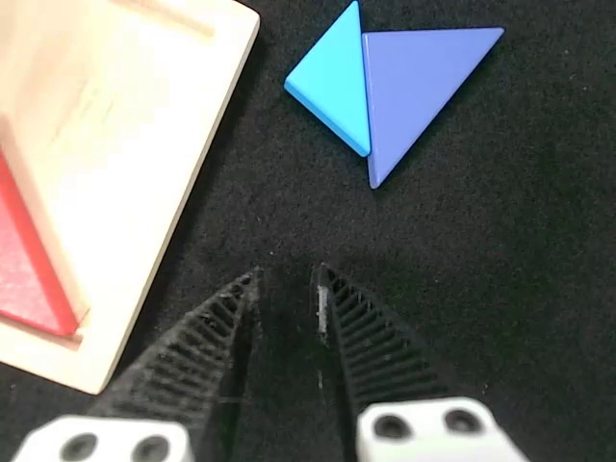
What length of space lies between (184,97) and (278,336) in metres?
0.083

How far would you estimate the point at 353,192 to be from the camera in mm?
147

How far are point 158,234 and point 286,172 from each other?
45mm

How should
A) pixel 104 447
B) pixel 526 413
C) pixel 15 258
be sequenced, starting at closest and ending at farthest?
pixel 104 447, pixel 15 258, pixel 526 413

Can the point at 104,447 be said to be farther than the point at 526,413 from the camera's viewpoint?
No

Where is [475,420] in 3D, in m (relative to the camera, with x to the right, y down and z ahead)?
(0.028, 0.033, 0.077)

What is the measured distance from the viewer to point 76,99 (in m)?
0.136

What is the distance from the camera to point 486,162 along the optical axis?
0.504 ft

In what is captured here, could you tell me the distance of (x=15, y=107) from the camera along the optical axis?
5.23 inches

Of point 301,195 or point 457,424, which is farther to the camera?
point 301,195

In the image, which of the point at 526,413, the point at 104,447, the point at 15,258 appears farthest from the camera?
the point at 526,413

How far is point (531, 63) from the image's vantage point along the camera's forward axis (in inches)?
6.17

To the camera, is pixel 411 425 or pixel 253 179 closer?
pixel 411 425

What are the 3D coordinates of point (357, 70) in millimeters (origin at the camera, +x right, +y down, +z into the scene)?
(13, -51, 139)

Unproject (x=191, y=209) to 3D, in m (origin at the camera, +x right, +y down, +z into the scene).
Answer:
(-0.041, -0.007, 0.140)

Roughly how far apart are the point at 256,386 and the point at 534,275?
104 mm

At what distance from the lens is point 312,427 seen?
5.64 inches

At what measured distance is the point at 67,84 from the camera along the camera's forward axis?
0.444ft

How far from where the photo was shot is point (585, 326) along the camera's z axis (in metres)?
0.158

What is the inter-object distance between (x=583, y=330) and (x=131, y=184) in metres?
0.164

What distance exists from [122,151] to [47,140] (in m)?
0.022

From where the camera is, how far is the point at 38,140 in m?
0.134

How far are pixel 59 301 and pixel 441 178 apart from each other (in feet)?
0.424
